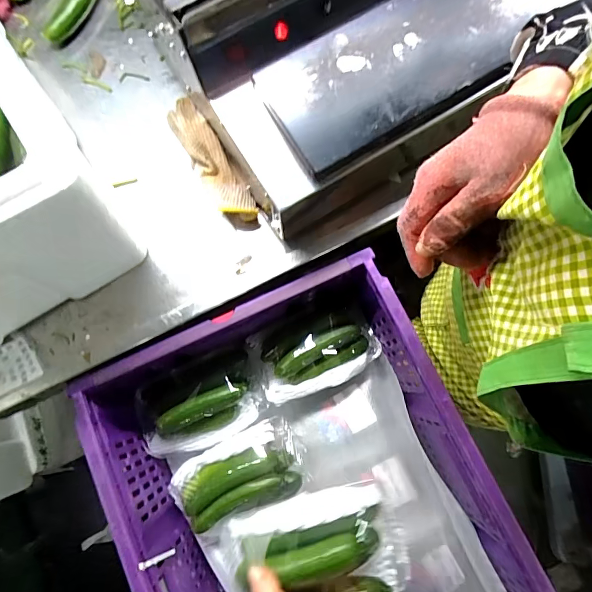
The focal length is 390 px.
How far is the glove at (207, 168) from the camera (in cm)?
48.1
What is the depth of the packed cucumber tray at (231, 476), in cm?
52.5
